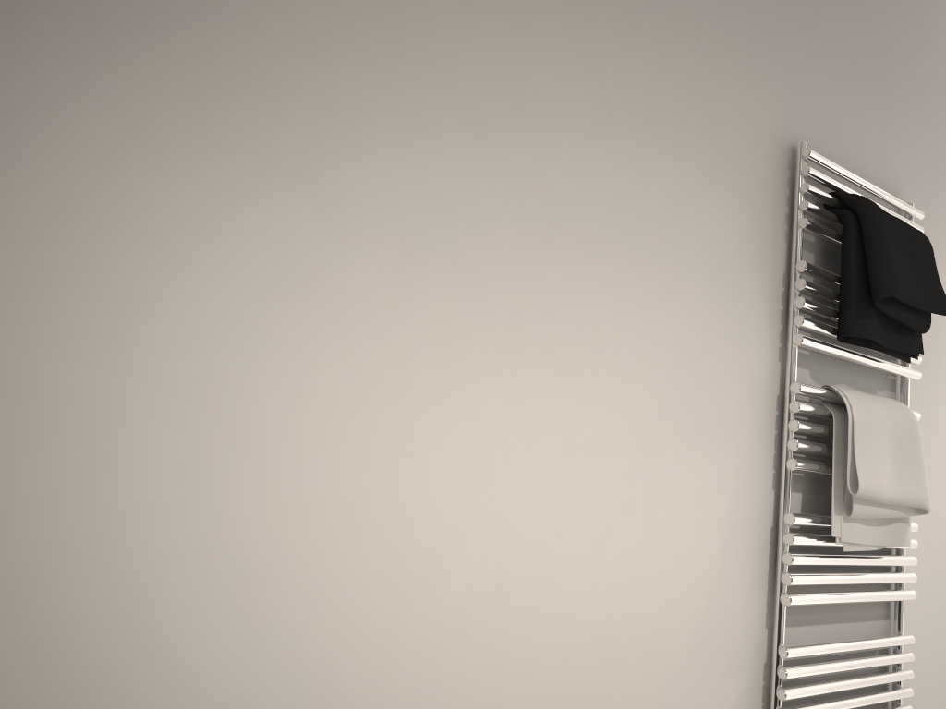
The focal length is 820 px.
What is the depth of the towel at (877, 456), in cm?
158.9
